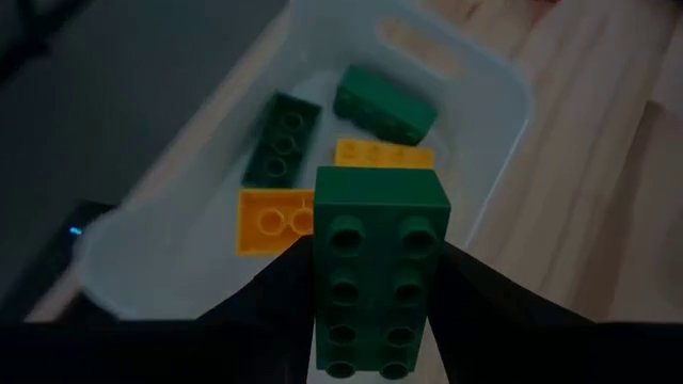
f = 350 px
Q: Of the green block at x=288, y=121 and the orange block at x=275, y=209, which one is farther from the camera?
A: The green block.
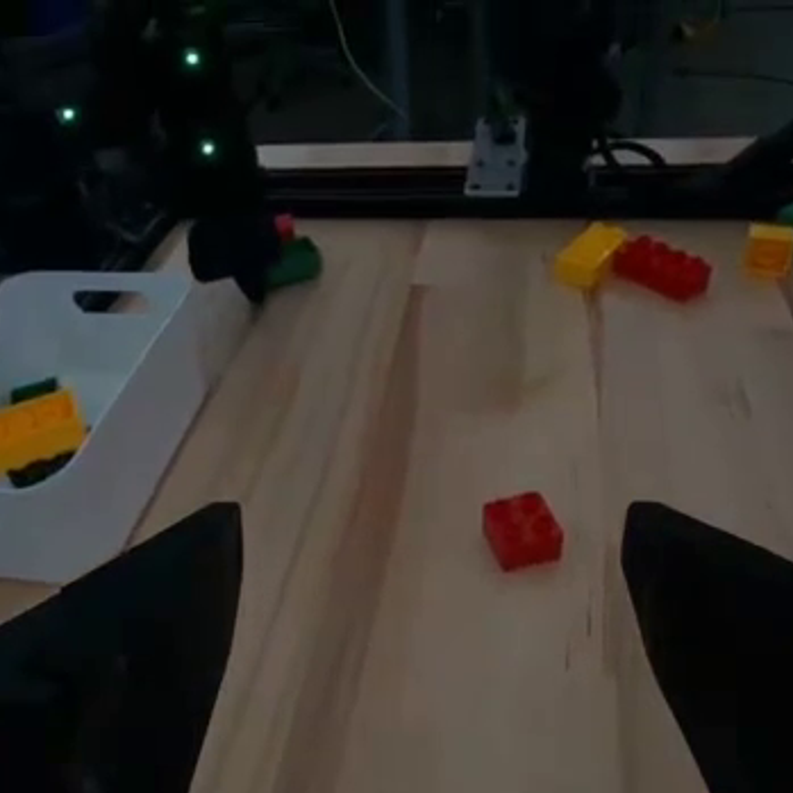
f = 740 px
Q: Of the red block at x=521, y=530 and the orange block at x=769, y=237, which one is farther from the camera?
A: The orange block.
